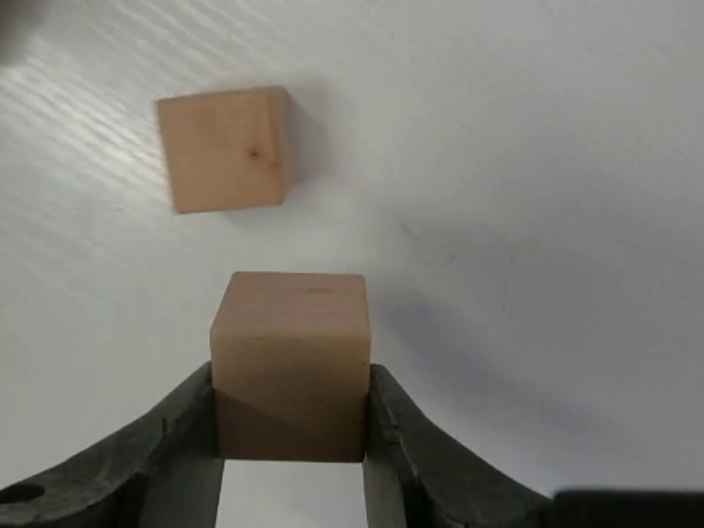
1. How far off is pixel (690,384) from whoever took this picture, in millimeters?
211 mm
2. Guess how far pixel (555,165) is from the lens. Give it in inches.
7.6 in
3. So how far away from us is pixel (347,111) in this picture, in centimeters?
19.0 cm
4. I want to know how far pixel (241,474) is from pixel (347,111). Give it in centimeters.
13.2 cm
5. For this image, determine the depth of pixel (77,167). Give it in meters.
0.198 m
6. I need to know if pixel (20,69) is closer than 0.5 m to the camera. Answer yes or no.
Yes
